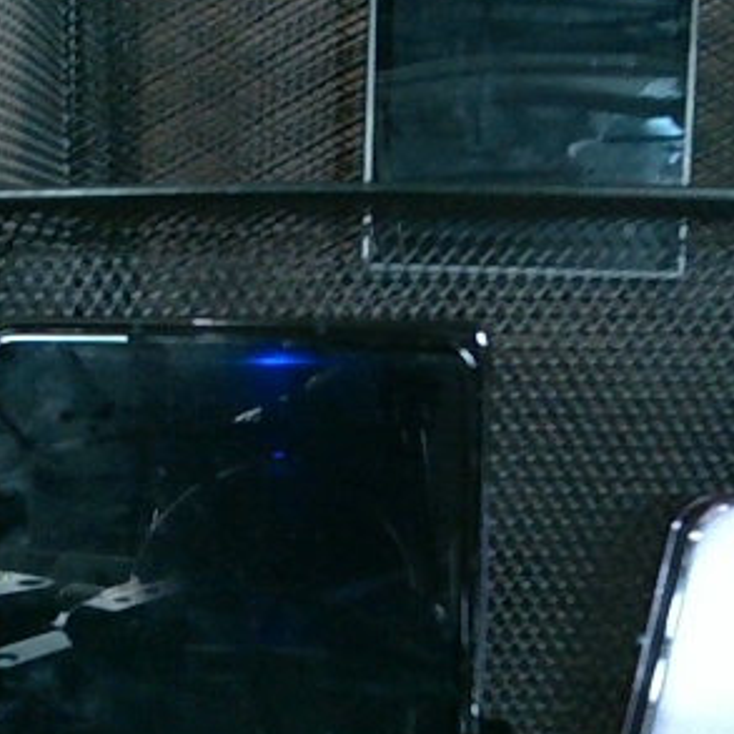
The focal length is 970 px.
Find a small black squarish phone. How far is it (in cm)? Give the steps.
Position in the image: (532, 26)
Edge pixels: (372, 37), (693, 47)
Apparent span = sqrt((693 - 372)^2 + (47 - 37)^2) = 321 px
True span ≈ 7.0 cm
Depth = focal length * true span / apparent span = 970 * 7.0 / 321 = 21.2 cm
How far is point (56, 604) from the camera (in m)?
0.137
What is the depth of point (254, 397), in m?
0.136
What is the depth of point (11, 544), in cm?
13.6
